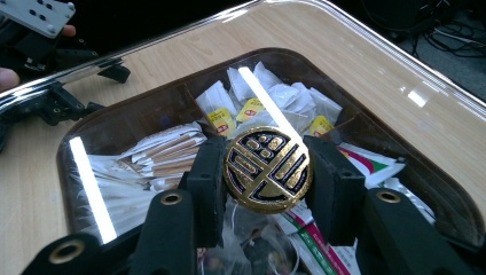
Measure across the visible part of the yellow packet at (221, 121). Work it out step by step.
True size ≈ 2.9 cm
Edges: (216, 110), (228, 134)
Apparent size = √((228 − 216)² + (134 − 110)²) = 27 px
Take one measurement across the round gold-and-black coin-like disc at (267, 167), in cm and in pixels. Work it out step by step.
True size ≈ 3.2 cm
Edges: (267, 127), (267, 213)
Apparent size = 213 − 127 = 86 px
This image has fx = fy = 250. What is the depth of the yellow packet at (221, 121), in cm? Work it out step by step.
Depth = focal length × true size / apparent size = 250 × 2.9 / 27 = 26.9 cm
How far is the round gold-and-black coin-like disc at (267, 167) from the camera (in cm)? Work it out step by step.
Depth = focal length × true size / apparent size = 250 × 3.2 / 86 = 9.3 cm
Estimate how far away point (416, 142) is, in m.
0.28
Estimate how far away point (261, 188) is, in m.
0.09
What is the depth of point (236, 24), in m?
0.43
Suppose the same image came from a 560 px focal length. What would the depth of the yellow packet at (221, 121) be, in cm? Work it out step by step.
Depth = focal length × true size / apparent size = 560 × 2.9 / 27 = 60.1 cm
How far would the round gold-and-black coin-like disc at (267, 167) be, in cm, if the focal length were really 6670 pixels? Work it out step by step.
Depth = focal length × true size / apparent size = 6670 × 3.2 / 86 = 248.2 cm
